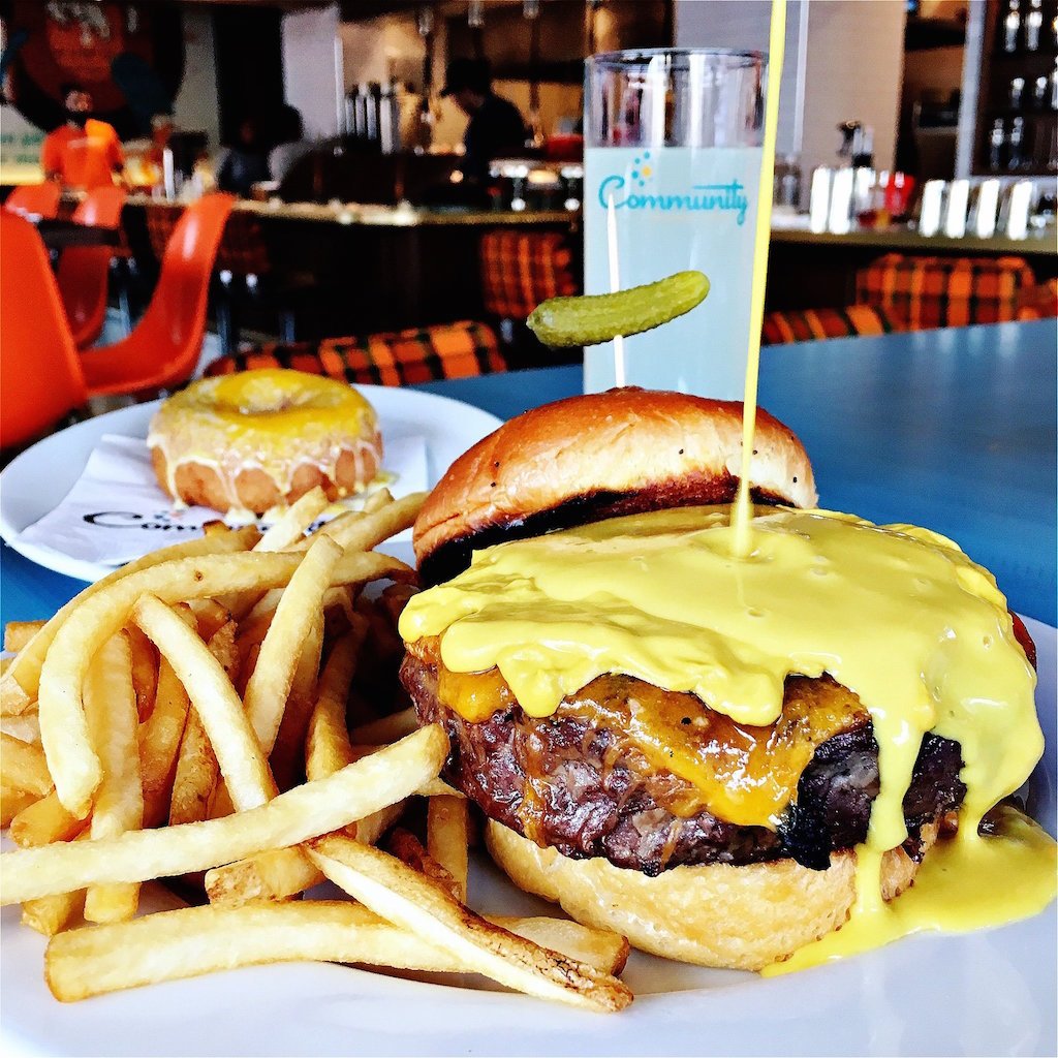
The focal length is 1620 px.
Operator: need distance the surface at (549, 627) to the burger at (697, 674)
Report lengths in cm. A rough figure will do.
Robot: 3 centimetres
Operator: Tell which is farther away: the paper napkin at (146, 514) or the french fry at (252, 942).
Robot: the paper napkin
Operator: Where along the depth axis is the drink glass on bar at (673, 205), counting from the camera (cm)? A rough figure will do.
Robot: 54 centimetres
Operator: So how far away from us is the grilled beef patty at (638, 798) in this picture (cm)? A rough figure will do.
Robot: 31 centimetres
